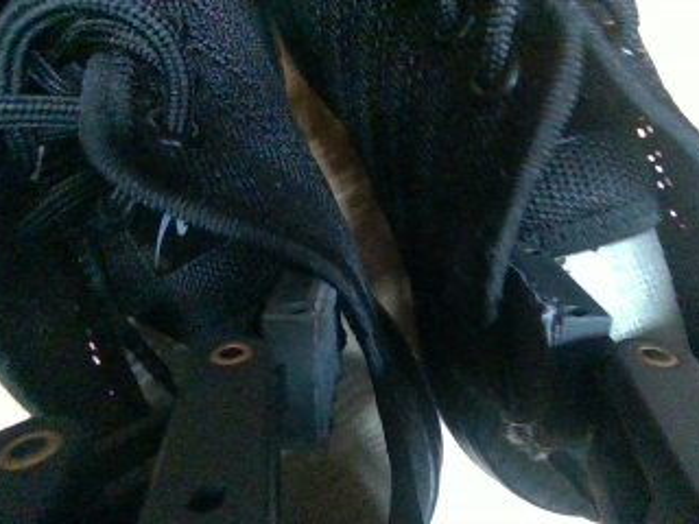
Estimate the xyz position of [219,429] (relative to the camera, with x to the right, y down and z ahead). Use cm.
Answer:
(-1.6, 2.1, 6.0)

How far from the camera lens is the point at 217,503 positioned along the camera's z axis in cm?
5.2

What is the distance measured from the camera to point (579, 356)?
0.242 ft

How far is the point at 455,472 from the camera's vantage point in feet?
0.580

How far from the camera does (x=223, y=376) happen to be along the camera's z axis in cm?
6.9

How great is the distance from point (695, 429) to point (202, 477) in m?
0.059

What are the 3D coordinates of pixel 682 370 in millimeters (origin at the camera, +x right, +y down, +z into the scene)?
(49, 16, 67)

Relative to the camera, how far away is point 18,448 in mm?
60

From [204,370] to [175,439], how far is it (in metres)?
0.014

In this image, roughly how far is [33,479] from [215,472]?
0.021 metres

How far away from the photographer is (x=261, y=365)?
7.2cm

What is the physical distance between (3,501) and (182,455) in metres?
0.019

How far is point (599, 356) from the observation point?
0.074 metres

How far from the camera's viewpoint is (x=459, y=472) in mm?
177

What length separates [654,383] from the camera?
0.212 feet

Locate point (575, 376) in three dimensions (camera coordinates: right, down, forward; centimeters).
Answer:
(3.7, 1.9, 7.5)
